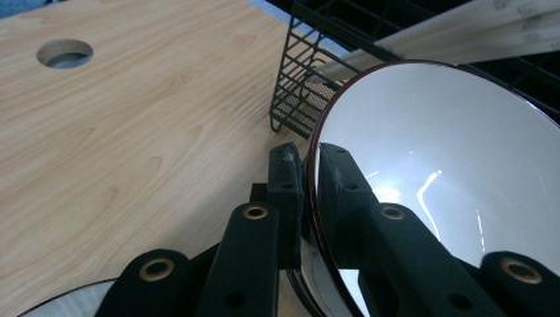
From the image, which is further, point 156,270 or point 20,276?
point 20,276

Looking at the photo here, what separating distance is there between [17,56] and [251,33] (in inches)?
9.86

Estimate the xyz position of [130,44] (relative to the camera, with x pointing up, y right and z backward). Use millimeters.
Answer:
(130, -170, -323)

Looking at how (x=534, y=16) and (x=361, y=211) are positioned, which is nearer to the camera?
(x=361, y=211)

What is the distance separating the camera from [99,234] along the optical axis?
20.3 centimetres

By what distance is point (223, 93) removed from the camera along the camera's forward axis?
1.007ft

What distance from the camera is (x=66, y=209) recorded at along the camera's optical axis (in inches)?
8.19

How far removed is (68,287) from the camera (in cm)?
18.1

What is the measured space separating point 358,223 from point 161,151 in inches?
8.53

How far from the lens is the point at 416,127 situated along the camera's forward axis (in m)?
0.166

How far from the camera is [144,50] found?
321 millimetres

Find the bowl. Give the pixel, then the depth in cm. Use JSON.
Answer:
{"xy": [449, 178], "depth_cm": 17.0}

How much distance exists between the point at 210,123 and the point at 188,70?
0.080 m

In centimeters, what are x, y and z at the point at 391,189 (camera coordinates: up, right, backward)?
(-1.8, 6.7, -17.2)

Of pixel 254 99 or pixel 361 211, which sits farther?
pixel 254 99

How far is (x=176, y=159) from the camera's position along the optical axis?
25.0cm

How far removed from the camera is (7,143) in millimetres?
228

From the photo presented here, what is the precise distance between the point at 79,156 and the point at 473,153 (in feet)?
0.934
